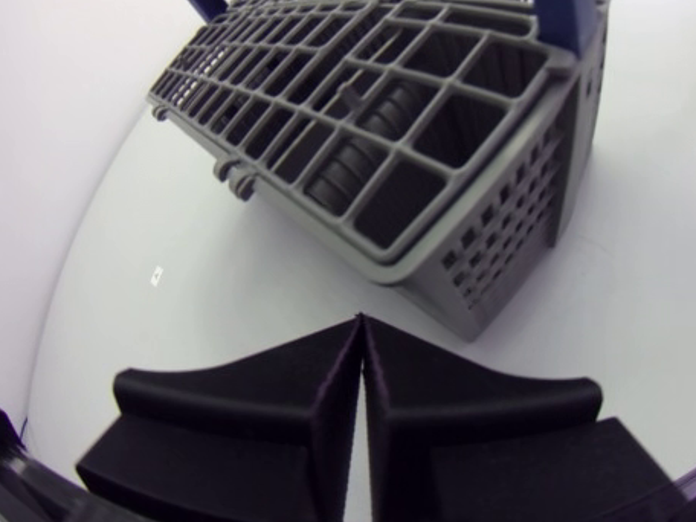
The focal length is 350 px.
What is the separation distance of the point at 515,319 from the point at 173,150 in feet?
1.38

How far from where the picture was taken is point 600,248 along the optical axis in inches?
5.58

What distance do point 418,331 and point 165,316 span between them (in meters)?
0.22

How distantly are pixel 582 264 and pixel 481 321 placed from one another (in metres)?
0.06

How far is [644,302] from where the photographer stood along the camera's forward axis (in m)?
0.12

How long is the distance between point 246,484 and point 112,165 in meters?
0.66

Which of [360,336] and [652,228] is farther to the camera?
[652,228]

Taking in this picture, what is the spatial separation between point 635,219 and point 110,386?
0.46 m

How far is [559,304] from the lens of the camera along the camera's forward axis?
5.68 inches

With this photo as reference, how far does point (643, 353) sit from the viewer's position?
11.5cm

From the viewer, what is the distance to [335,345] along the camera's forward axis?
0.264 ft

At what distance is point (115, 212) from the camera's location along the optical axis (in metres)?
0.42

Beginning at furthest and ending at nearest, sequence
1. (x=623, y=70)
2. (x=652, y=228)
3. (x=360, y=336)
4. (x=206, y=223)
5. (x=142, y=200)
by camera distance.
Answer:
1. (x=142, y=200)
2. (x=206, y=223)
3. (x=623, y=70)
4. (x=652, y=228)
5. (x=360, y=336)

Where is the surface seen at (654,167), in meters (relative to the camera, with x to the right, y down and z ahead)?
(0.176, -0.050, 0.135)

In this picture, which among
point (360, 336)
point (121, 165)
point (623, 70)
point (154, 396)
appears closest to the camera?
point (154, 396)

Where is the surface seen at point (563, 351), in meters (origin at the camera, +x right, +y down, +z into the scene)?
(0.100, 0.045, 0.136)

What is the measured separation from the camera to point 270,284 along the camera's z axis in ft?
0.76

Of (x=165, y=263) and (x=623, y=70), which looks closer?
(x=623, y=70)

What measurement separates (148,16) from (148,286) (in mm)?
566

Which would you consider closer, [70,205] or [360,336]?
[360,336]

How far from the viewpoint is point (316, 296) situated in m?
0.21

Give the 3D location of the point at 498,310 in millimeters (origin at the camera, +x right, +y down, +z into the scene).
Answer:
(70, 24, 150)

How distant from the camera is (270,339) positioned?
0.21m
